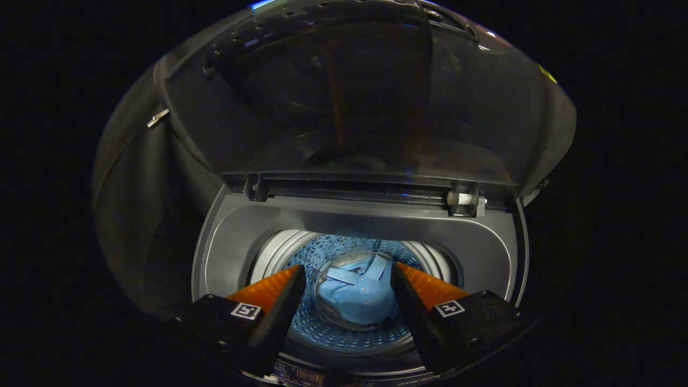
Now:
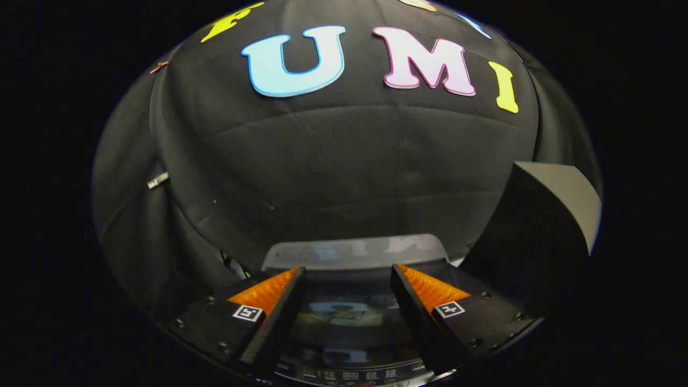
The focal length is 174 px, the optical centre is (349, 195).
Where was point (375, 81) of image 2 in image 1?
out of view
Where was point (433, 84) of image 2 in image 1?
out of view
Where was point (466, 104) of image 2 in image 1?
out of view
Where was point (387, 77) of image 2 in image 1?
out of view
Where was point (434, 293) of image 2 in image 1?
on the gripper
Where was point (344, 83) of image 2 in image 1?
out of view
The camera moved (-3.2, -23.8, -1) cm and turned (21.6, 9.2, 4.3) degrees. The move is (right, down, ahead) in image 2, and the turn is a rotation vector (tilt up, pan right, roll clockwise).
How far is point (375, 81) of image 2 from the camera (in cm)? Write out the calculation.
Match in image 1: out of view, so can't triangulate
Estimated depth ≈ 30.6 cm
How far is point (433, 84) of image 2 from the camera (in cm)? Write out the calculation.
Match in image 1: out of view, so can't triangulate
Estimated depth ≈ 30.2 cm
